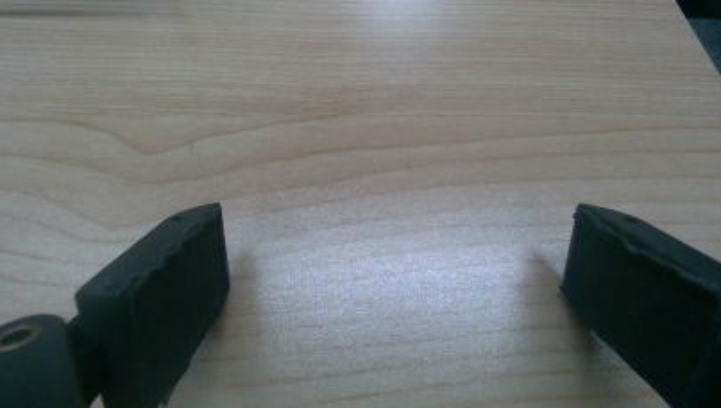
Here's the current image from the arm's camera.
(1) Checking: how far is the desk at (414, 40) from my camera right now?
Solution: 16.7 cm.
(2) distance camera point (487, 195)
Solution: 13.4 cm.
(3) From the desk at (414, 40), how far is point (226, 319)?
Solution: 13.3 cm.
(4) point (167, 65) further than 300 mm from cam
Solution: No.
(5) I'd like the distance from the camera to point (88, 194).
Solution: 13.2 cm.
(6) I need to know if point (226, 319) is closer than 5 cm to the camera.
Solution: No.
